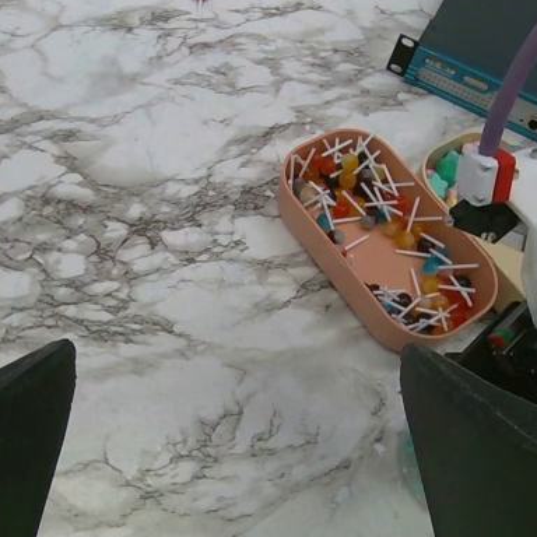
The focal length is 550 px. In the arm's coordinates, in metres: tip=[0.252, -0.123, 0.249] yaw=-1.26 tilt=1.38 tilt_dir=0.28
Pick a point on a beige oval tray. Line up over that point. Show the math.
Beige oval tray: pixel (371, 265)
Going straight down, the gripper lands at: (206, 490)
Offset right in the picture: about 0.125 m
Offset up in the picture: about 0.172 m
Picture right, in the arm's axes = (cos(yaw), sin(yaw)) = (cos(-1.26), sin(-1.26)) = (0.306, -0.952)
Picture up, in the arm's axes = (-sin(yaw), cos(yaw)) = (0.952, 0.306)
Move = offset right * picture right + offset up * picture up = 0.125 * (0.306, -0.952) + 0.172 * (0.952, 0.306) = (0.202, -0.066) m
Target = tip + move = (0.252, -0.123) + (0.202, -0.066) = (0.454, -0.189) m
Distance to move = sqrt(0.202^2 + (-0.066)^2) = 0.213 m
Lined up before moving (within 0.02 m)? 0.213 >= 0.02, so no
